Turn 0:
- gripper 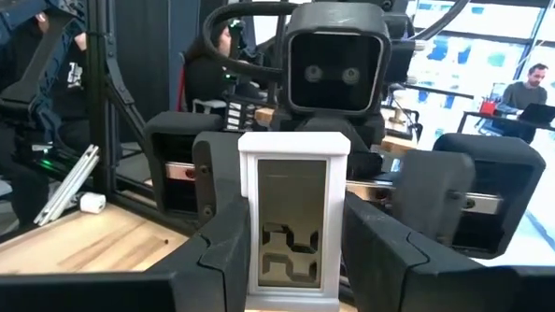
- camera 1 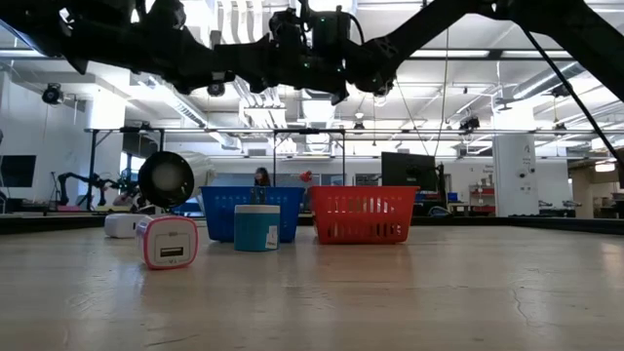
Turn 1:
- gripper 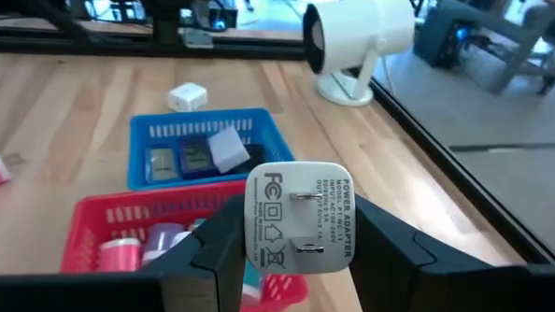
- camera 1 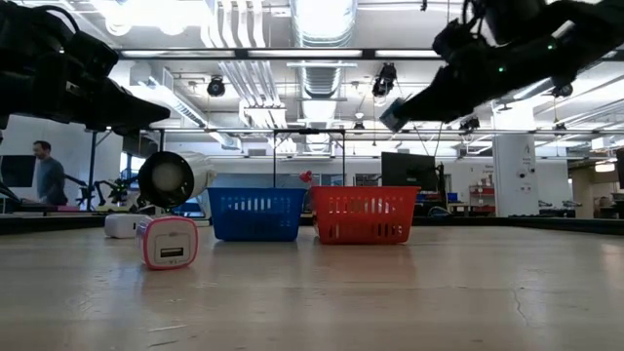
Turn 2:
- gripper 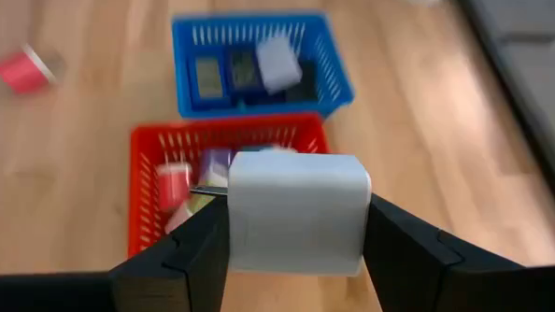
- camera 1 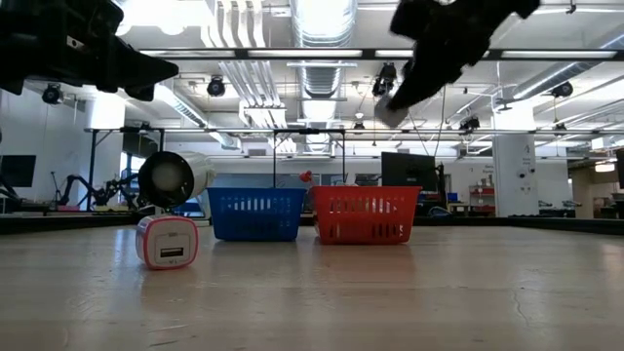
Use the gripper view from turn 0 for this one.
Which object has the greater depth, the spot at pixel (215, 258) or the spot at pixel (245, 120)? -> The spot at pixel (245, 120).
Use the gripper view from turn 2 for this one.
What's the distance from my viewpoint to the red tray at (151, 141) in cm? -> 24.3 cm.
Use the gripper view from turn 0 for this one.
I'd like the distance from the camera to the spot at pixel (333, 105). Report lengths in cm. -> 15.6 cm.
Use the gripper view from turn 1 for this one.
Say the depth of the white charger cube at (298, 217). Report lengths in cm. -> 9.1 cm.
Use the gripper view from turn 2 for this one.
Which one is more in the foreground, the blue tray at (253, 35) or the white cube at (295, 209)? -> The white cube.
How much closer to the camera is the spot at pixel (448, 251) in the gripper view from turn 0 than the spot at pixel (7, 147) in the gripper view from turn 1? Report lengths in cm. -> 27.3 cm.
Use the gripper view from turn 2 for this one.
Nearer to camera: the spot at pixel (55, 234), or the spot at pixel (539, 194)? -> The spot at pixel (55, 234).
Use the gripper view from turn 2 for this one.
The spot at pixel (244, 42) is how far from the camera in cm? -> 31.6 cm.
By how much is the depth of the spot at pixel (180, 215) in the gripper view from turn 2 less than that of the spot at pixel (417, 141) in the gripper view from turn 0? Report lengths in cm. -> 114.1 cm.
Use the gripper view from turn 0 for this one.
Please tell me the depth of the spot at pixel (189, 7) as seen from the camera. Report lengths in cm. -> 311.2 cm.
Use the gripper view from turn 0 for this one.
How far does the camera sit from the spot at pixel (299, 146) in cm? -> 9.4 cm.
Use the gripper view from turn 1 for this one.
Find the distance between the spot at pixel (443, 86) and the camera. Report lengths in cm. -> 270.2 cm.
